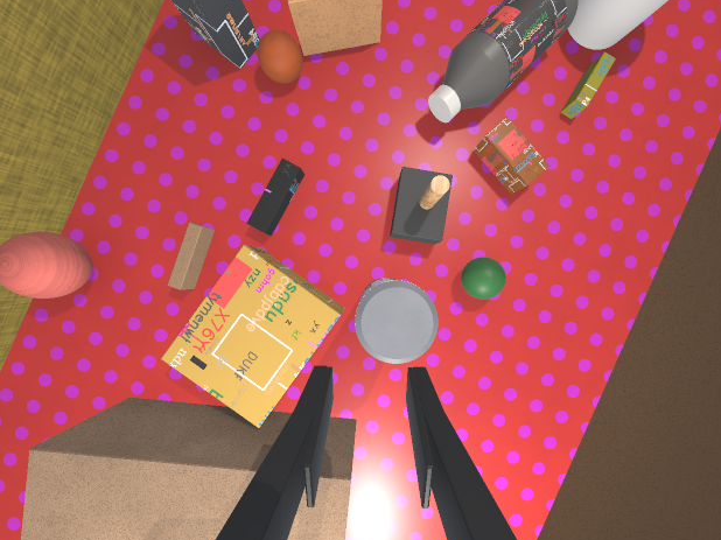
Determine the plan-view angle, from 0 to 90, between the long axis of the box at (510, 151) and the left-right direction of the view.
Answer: 49 degrees
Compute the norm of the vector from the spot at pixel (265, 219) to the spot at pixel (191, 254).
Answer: 79 mm
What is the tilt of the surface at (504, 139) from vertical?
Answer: 90 degrees
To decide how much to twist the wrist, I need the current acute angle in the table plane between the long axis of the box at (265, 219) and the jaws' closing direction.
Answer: 62 degrees
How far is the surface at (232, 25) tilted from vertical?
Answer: 0 degrees
